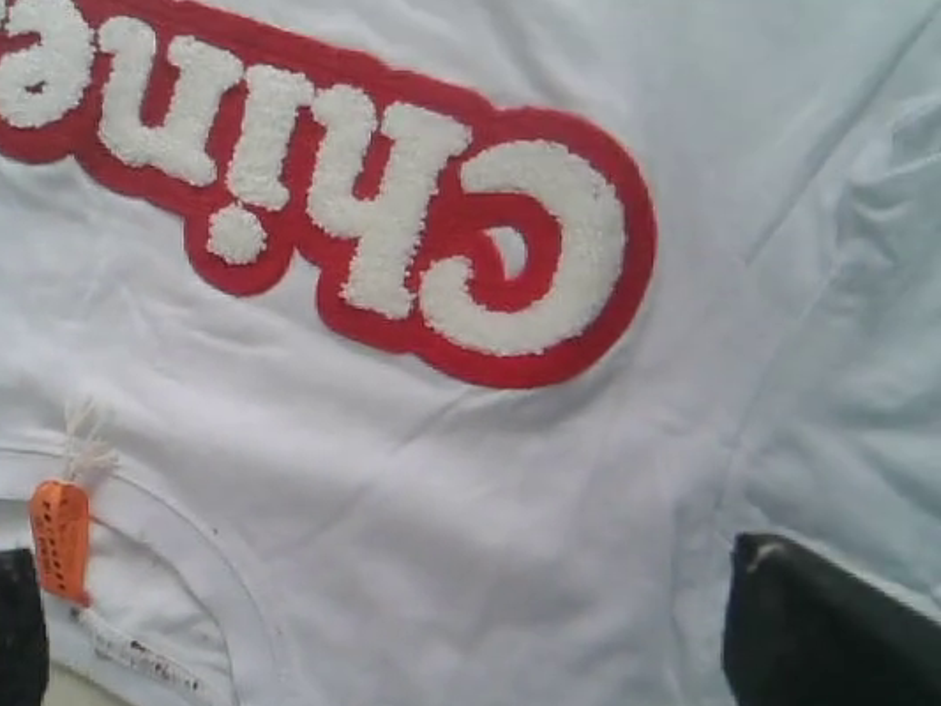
Judging by the picture, is the orange tag at (60, 539) right of the gripper or left of it? Left
From the gripper, is the collar at (219, 592) toward the left or right edge of the image? Left
If the gripper moves 7.6 cm straight forward, do its fingertips undershoot the position level with the collar at (219, 592)? Yes
